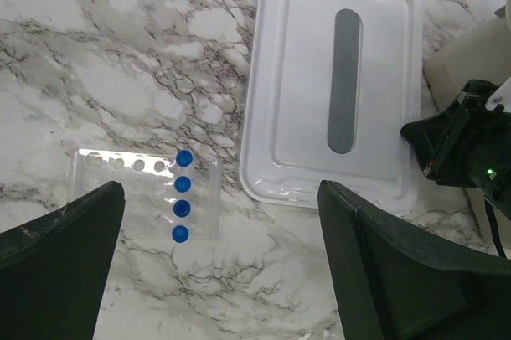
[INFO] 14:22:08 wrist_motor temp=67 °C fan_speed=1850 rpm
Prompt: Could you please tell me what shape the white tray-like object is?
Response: It is a rectangle with rounded corners.

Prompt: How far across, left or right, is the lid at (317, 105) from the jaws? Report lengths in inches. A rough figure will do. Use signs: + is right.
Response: 4

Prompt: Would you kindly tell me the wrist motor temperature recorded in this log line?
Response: 67 °C

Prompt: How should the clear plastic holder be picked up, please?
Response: Please grip it gently by its sides and keep it level so that nothing in it shifts or falls out.

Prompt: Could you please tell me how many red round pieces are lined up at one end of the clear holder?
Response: There are four round pieces in that line, but they are blue rather than red.

